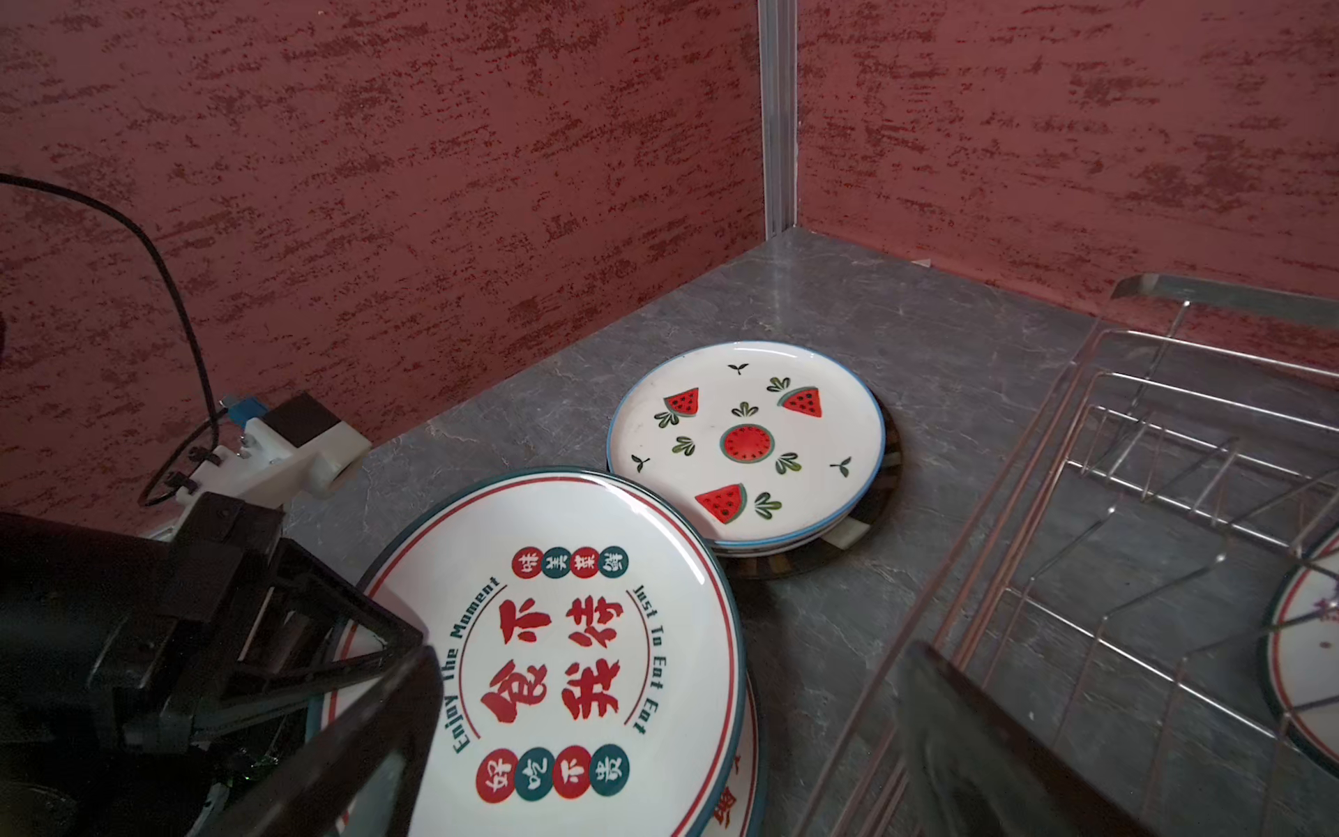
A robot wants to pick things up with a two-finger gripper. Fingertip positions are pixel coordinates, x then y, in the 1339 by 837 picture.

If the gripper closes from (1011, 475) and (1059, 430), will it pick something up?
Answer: Yes

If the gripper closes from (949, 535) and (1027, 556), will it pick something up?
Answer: No

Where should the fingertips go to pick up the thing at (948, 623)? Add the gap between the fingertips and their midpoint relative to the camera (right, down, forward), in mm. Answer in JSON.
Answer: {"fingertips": [[1027, 425], [1032, 482]], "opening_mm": 52, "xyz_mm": [256, 30, 325]}

